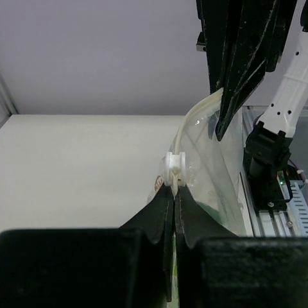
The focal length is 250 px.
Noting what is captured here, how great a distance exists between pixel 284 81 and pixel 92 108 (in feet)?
1.99

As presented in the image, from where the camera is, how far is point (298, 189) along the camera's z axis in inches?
21.88

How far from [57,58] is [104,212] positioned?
489 mm

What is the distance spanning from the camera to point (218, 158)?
0.695 feet

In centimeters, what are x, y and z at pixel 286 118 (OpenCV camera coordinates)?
(25.4, -6.8, 45.8)

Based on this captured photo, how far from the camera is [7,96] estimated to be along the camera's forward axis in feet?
2.78

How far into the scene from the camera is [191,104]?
32.17 inches

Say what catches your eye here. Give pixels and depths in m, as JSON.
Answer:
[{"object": "white zip slider", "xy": [175, 163], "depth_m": 0.139}]

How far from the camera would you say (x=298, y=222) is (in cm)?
49.7

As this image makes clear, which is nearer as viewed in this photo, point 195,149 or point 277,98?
point 195,149

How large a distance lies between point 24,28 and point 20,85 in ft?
0.61

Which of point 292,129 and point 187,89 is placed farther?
point 187,89

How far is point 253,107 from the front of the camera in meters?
0.81

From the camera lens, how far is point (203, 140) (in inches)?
7.57

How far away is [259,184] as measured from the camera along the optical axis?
22.05 inches

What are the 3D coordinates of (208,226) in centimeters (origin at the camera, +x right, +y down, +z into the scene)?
(1.8, 2.4, 8.0)

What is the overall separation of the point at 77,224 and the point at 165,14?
21.87 inches

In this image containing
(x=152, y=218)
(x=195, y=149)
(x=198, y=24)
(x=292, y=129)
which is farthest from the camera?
(x=198, y=24)
